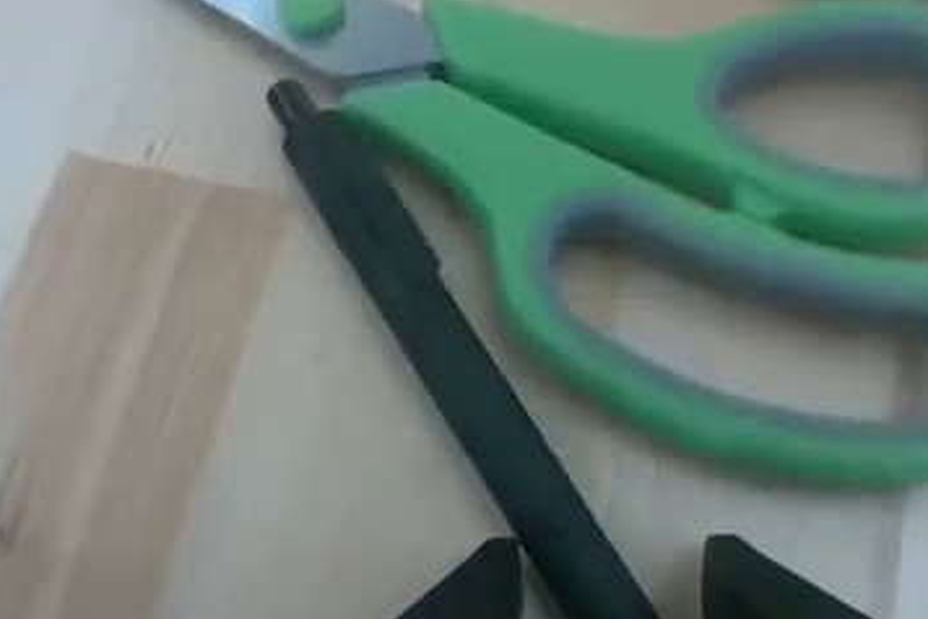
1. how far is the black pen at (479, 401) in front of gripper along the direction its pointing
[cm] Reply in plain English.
About 0.5 cm, forward only.
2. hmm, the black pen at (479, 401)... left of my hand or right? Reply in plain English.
Pretty sure it's left.
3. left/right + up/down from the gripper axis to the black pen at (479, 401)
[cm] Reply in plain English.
It's 1.7 cm left and 2.2 cm up.
